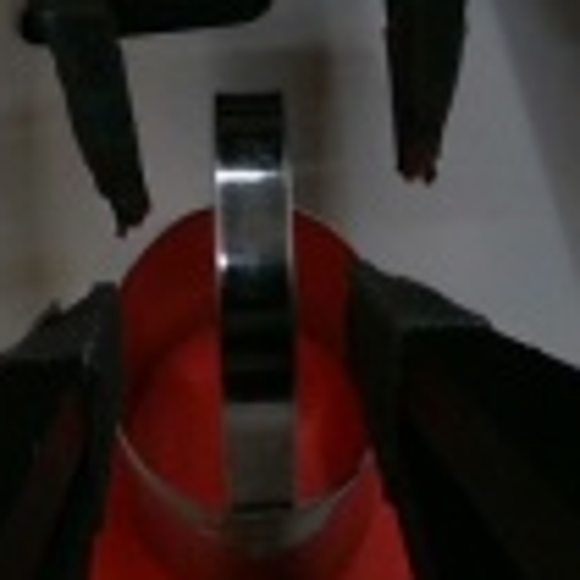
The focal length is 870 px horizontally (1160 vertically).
Which of the spot at <571, 483> or the cutter at <245, 339> is the shorter distance from the camera?
the spot at <571, 483>
Does the camera see the spot at <499, 69> from a shorter distance than the spot at <19, 477>? (Y/N)
N
Work out how much farther the spot at <411, 207> lies from the camera than the spot at <52, 488> does. I need it in meters.
0.151 metres
Between the spot at <58, 140> and the spot at <35, 383>, which is at greater depth?
the spot at <58, 140>
If I drew a straight line from the cutter at <245, 339> to the spot at <35, 383>, how long would it be (meters)?
0.046 metres
